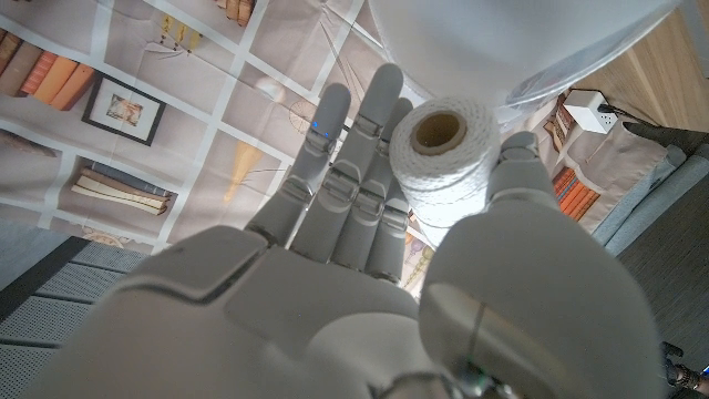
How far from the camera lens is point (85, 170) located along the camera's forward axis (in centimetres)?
49.7

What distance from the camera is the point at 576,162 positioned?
31.85 inches

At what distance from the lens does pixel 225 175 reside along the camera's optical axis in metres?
0.559

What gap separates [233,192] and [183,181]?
101 mm

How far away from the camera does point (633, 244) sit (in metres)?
1.498

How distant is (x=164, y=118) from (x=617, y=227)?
7.449 ft

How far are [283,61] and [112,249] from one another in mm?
1470

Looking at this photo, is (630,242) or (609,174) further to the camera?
(630,242)

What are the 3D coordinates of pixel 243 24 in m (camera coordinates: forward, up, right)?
(0.463, 0.318, -0.218)

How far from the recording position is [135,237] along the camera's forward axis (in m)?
0.567

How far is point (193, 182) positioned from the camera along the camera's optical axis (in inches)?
21.63

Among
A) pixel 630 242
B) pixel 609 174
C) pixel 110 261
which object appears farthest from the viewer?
pixel 630 242

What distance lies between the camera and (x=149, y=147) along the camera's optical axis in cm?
50.6

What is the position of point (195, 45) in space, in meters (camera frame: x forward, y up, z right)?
(0.460, 0.279, -0.305)

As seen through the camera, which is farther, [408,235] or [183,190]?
[408,235]

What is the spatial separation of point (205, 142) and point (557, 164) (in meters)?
1.000

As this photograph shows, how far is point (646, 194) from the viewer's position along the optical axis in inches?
57.78

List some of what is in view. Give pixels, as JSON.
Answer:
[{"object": "spool", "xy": [445, 156]}, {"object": "cup", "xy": [499, 45]}]
